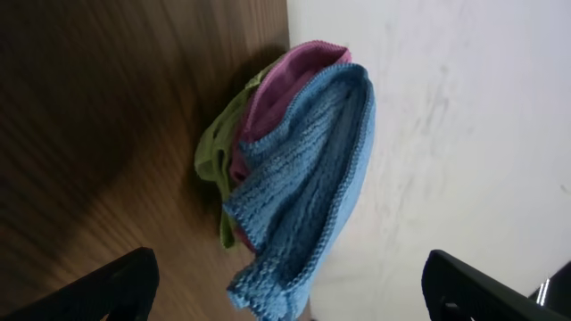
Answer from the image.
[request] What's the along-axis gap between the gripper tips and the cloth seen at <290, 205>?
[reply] Looking down the gripper's axis, the fingertips are behind the cloth seen at <290, 205> by 0.05 metres.
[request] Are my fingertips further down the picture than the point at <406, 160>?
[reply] Yes.
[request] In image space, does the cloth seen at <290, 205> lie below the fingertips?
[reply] No.
